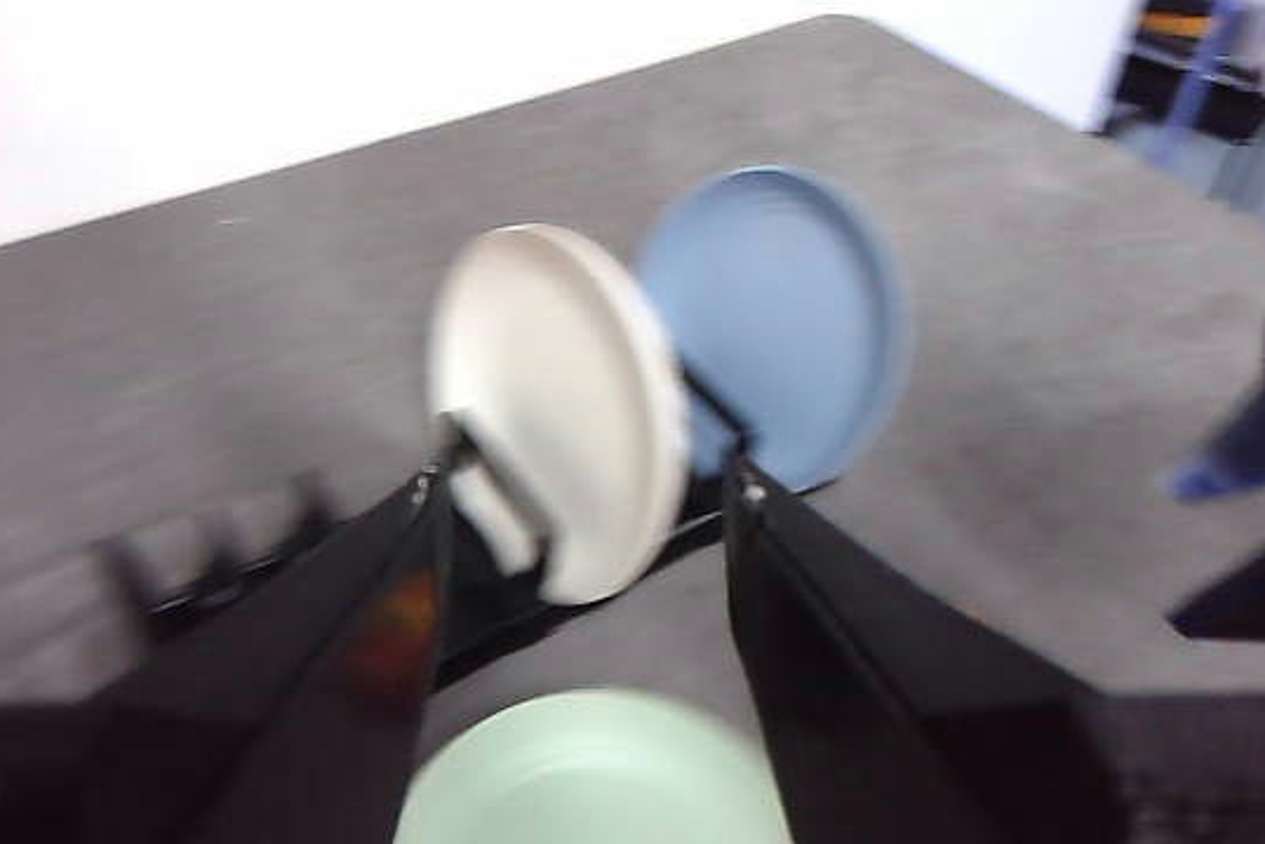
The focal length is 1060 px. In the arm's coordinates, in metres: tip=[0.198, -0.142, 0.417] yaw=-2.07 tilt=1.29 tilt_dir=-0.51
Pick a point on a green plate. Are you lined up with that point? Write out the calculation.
Green plate: at (584, 772)
Spot straight below the gripper: below the image
Offset right in the image ≈ 0.018 m
Offset up in the image ≈ 0.185 m
Image right, in the arm's axes = (cos(yaw), sin(yaw)) = (cos(-2.07), sin(-2.07)) = (-0.479, -0.878)
Image up, in the arm's axes = (-sin(yaw), cos(yaw)) = (0.878, -0.479)
Move = offset right * image right + offset up * image up = 0.018 * (-0.479, -0.878) + 0.185 * (0.878, -0.479) = (0.154, -0.104) m
New position = tip + move = (0.198, -0.142) + (0.154, -0.104) = (0.352, -0.246) m
Length of the move = sqrt(0.154^2 + (-0.104)^2) = 0.186 m
Lined up (within 0.02 m)? 0.186 >= 0.02, so no
